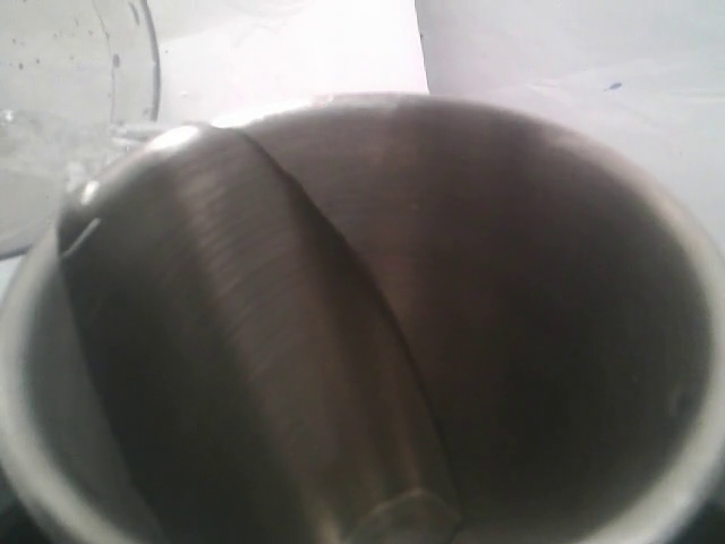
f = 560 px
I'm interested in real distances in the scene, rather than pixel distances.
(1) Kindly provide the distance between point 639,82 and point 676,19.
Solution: Approximately 5.6 cm.
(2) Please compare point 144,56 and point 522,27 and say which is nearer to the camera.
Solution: Point 144,56, by the look of it.
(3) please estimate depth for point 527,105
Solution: Looks like 56.4 cm.
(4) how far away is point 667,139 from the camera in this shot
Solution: 50.7 cm or so.
